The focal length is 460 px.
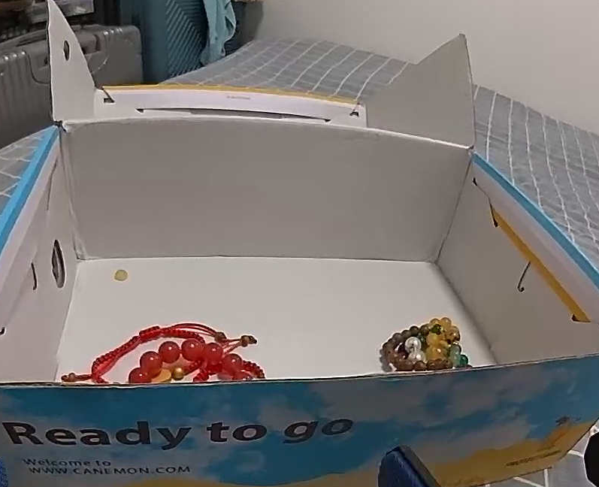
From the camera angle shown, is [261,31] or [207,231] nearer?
[207,231]

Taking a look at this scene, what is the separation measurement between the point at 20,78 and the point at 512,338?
2.529ft

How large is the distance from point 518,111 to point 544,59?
19.2cm

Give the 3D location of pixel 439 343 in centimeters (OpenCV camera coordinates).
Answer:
(10.2, 6.6, 31.6)

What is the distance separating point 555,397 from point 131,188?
30.5 cm

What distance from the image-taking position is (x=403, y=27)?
1192 mm

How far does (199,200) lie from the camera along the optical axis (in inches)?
13.66

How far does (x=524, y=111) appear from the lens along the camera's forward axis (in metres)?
1.111

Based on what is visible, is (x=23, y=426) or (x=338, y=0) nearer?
(x=23, y=426)

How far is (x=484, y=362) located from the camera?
33.3 centimetres

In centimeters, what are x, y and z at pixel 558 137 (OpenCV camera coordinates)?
(66.9, -29.4, 102.6)

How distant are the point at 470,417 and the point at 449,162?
0.251 meters

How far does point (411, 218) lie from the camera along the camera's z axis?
15.88 inches

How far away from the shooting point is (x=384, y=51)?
4.083ft

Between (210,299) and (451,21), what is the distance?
1161 millimetres

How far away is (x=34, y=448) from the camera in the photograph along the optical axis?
13.1 centimetres

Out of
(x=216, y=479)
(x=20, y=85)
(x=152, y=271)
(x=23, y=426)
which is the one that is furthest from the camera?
(x=20, y=85)

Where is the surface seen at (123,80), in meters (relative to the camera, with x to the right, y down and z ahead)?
(-0.350, -0.361, 0.893)

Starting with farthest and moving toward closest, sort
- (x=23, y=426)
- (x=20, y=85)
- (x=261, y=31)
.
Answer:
(x=261, y=31) → (x=20, y=85) → (x=23, y=426)

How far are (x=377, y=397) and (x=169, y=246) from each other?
253mm

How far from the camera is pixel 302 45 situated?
1.227 m

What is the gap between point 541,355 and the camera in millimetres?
292

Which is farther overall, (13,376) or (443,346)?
(443,346)
